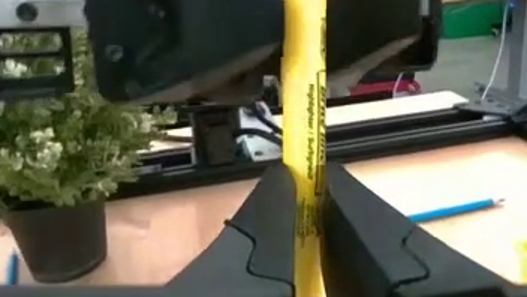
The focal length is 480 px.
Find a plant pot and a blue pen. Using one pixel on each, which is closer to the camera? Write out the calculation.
Plant pot: pixel (60, 234), depth: about 37.2 cm
Blue pen: pixel (482, 204), depth: about 45.3 cm
Compare the depths: 37.2 < 45.3
Answer: plant pot
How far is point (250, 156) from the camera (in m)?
0.555
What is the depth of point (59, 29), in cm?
16.9
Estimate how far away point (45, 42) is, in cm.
17.5
